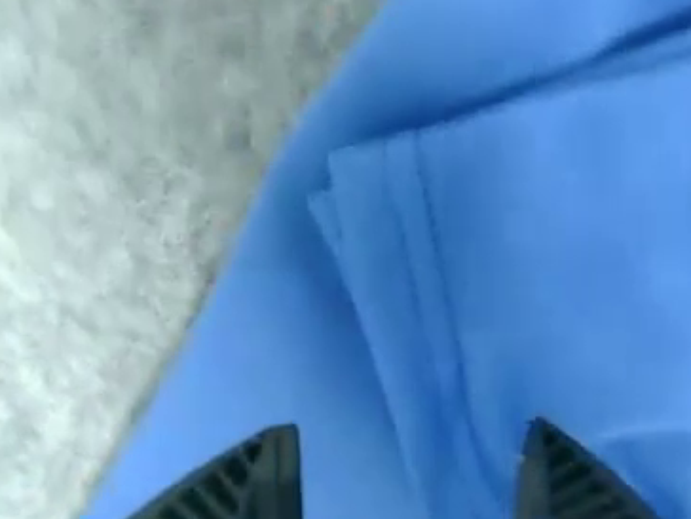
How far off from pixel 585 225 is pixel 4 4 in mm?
132

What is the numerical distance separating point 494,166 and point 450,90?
0.70 inches

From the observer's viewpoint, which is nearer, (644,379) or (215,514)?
(215,514)

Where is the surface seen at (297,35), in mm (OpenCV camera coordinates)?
(-10, -46, 180)

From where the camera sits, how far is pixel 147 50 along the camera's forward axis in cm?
18.6

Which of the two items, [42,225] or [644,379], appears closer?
[644,379]

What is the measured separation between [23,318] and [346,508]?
0.277ft

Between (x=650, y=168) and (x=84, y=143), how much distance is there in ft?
0.387

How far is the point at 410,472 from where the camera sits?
18.0 cm

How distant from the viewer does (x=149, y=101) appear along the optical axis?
186mm

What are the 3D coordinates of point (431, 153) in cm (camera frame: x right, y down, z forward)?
(1.7, -2.1, 17.3)

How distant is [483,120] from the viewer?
0.170 metres

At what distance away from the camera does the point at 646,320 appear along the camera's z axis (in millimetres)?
168

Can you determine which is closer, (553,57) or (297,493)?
(297,493)

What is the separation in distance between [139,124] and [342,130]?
45mm

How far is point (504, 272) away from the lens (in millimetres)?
174

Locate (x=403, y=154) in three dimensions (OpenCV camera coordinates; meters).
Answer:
(0.012, -0.021, 0.174)

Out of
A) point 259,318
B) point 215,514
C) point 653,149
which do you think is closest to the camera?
point 215,514

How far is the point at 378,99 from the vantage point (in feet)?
0.581

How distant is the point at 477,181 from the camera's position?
0.172 m

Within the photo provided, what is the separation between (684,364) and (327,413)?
74mm

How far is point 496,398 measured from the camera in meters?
0.176

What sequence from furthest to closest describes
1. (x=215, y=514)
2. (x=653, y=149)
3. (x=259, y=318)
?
(x=259, y=318)
(x=653, y=149)
(x=215, y=514)
